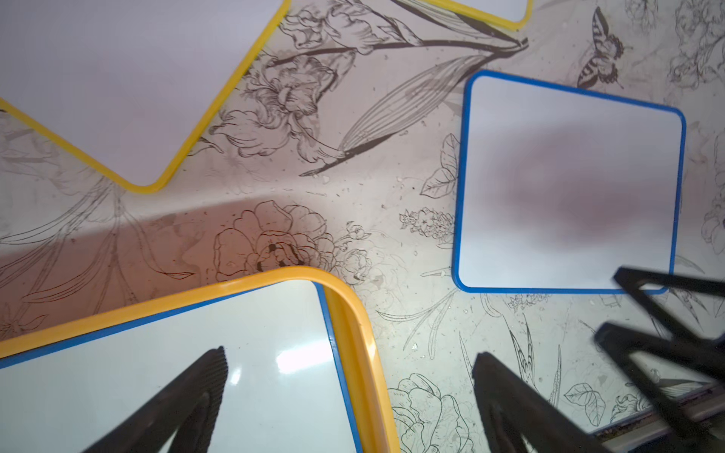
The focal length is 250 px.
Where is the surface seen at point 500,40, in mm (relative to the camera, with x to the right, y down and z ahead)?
(155, -176, 262)

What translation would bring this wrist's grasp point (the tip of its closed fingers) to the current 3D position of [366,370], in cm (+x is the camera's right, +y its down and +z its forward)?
(1.2, 5.3, 9.4)

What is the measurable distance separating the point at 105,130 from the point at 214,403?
217 millimetres

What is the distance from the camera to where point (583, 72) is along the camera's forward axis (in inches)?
11.18

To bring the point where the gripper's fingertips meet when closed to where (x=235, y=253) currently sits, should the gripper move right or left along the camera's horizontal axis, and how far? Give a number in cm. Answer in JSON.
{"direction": "left", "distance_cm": 10.1}

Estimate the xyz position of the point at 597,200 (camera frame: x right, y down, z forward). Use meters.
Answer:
(0.288, -0.024, 0.296)

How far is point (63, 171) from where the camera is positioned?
0.637 feet

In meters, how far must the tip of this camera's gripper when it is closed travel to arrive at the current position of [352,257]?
0.148

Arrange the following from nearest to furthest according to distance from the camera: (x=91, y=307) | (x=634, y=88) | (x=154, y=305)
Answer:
1. (x=154, y=305)
2. (x=91, y=307)
3. (x=634, y=88)

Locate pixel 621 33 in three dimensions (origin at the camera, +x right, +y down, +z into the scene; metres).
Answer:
(0.311, -0.203, 0.292)

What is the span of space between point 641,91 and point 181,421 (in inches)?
19.52

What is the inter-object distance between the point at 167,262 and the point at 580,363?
1.480 ft

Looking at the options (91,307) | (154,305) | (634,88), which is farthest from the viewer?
(634,88)

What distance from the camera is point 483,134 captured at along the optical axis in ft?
0.864

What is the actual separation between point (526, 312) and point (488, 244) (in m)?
0.088

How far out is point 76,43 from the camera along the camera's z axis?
0.190 metres

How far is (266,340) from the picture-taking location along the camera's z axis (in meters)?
0.212

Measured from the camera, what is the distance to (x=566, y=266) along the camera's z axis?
0.956 feet

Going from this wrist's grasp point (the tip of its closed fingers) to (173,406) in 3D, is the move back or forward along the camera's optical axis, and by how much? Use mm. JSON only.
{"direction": "back", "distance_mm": 27}

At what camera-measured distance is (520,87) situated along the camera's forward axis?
26.9 centimetres

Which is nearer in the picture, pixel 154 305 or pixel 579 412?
pixel 154 305

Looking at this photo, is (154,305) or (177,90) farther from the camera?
(177,90)

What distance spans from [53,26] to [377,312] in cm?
33.4

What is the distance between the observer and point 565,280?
0.291 metres

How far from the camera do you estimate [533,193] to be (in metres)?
0.278

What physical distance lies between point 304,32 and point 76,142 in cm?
19.8

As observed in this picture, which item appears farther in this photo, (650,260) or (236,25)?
(650,260)
